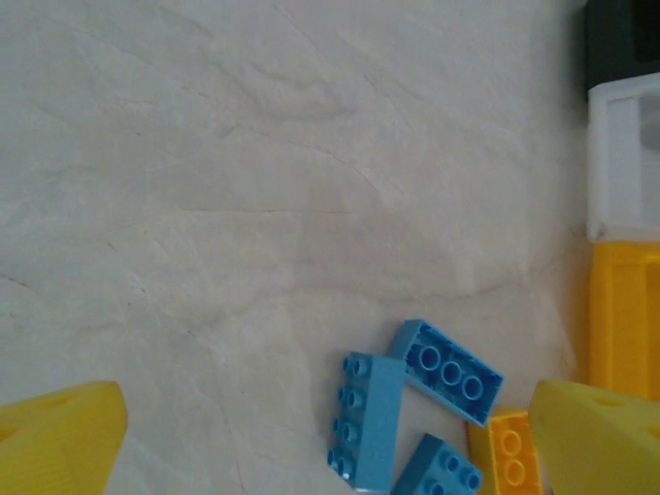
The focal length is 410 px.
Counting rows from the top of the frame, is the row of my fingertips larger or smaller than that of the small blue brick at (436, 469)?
smaller
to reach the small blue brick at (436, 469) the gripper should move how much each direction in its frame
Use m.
right 0.060, down 0.129, forward 0.074
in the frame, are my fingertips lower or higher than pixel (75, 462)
higher
